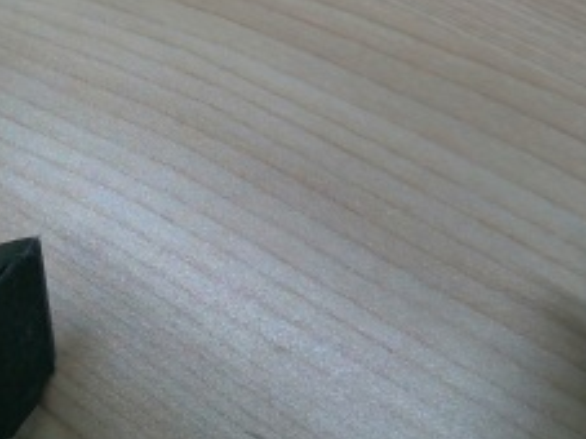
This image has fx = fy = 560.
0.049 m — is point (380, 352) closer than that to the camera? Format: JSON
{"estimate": false}
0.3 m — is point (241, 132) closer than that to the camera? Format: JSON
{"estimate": true}
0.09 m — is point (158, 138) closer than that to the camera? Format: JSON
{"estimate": false}
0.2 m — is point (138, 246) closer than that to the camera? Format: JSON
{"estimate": true}
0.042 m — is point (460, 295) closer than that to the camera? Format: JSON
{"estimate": false}
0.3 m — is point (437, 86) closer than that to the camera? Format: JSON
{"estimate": true}
